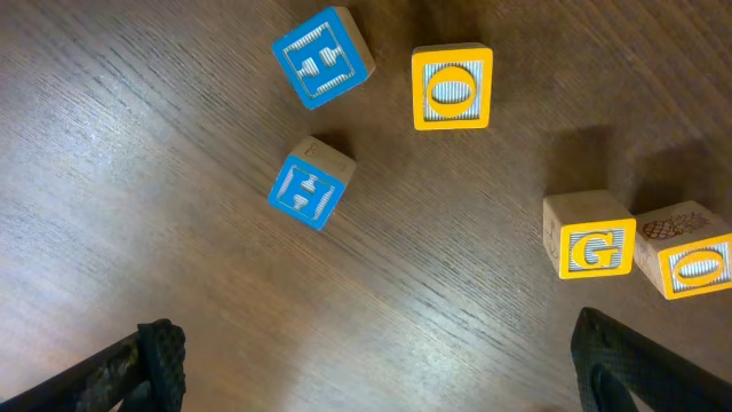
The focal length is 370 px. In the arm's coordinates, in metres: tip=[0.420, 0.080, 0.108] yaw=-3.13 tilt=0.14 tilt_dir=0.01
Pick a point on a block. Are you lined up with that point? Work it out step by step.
Block: at (588, 221)
Going straight down, the gripper lands at: (397, 175)
Error right in the picture ≈ 0.087 m
Error up in the picture ≈ -0.005 m
Picture right, in the arm's axes = (cos(yaw), sin(yaw)) = (cos(-3.13), sin(-3.13)) = (-1.000, -0.012)
Picture up, in the arm's axes = (-sin(yaw), cos(yaw)) = (0.012, -1.000)
Move = error right × picture right + error up × picture up = 0.087 × (-1.000, -0.012) + (-0.005) × (0.012, -1.000) = (-0.087, 0.004) m
New position = tip + move = (0.420, 0.080) + (-0.087, 0.004) = (0.333, 0.084) m
Length of the move = √((-0.087)² + 0.004²) = 0.087 m
Lined up (within 0.02 m)? 0.087 ≥ 0.02, so no
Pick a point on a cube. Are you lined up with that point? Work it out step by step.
Cube: at (451, 66)
Going straight down, the gripper lands at: (397, 175)
Error right in the picture ≈ 0.021 m
Error up in the picture ≈ 0.058 m
Picture right, in the arm's axes = (cos(yaw), sin(yaw)) = (cos(-3.13), sin(-3.13)) = (-1.000, -0.012)
Picture up, in the arm's axes = (-sin(yaw), cos(yaw)) = (0.012, -1.000)
Move = error right × picture right + error up × picture up = 0.021 × (-1.000, -0.012) + 0.058 × (0.012, -1.000) = (-0.020, -0.058) m
New position = tip + move = (0.420, 0.080) + (-0.020, -0.058) = (0.400, 0.022) m
Length of the move = √((-0.020)² + (-0.058)²) = 0.061 m
Lined up (within 0.02 m)? 0.061 ≥ 0.02, so no
